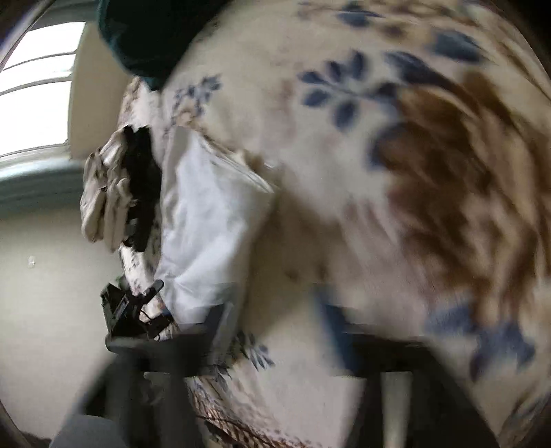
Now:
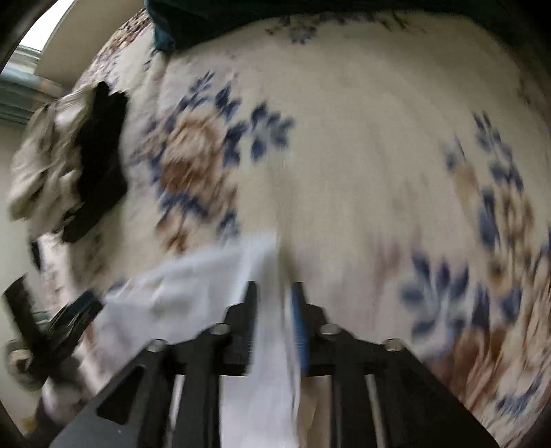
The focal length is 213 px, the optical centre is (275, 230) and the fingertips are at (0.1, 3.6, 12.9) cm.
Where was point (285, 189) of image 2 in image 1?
[223, 104]
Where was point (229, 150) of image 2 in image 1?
[198, 109]
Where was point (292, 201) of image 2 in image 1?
[228, 107]
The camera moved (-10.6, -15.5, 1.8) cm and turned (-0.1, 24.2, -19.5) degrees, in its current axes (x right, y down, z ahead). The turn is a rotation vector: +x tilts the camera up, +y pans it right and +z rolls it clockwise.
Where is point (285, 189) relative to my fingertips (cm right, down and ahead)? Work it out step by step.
Same point in image 1: (223, 104)
Lens distortion: too large to triangulate
Depth ≈ 17.9 cm
Right of the camera = (x − centre x) × depth / focal length = (285 − 275) × 17.9 / 213 = 0.8 cm
Down from the camera = (y − centre y) × depth / focal length = (189 − 230) × 17.9 / 213 = -3.4 cm
Offset = (right, down, depth) − fingertips = (0.8, -3.4, 17.9) − (0.1, 3.6, 12.9) = (0.7, -7.0, 5.0) cm
Is that point where the fingertips would close? no
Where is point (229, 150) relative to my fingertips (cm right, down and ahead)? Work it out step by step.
Same point in image 1: (198, 109)
Lens distortion: too large to triangulate
Depth ≈ 19.8 cm
Right of the camera ≈ -4.6 cm
Down from the camera ≈ -8.0 cm
Offset = (right, down, depth) − fingertips = (-4.6, -8.0, 19.8) − (0.1, 3.6, 12.9) = (-4.7, -11.6, 6.9) cm
Is that point where the fingertips would close? no
